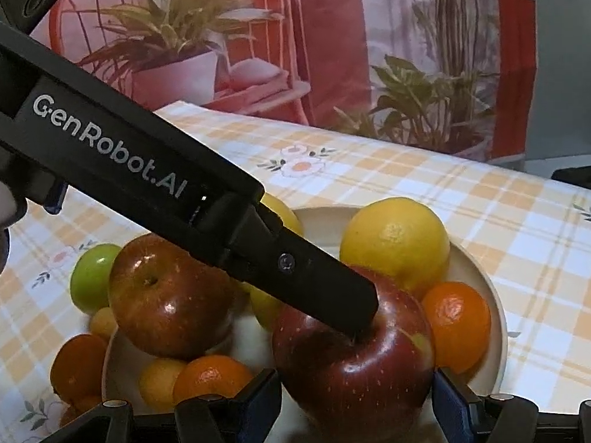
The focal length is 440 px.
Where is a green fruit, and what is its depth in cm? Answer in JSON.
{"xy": [92, 270], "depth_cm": 22.7}
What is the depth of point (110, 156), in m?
0.064
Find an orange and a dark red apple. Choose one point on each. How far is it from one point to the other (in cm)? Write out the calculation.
Orange: pixel (456, 310), depth: about 18.3 cm
Dark red apple: pixel (365, 391), depth: about 12.4 cm
Offset across the image: about 4.4 cm
Depth offset = 18.3 - 12.4 = 5.9 cm
Straight-line distance = sqrt(offset across the image^2 + depth offset^2) = sqrt(4.4^2 + 5.9^2) = 7.4 cm
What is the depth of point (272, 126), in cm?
46.1
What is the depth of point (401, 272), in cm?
19.4
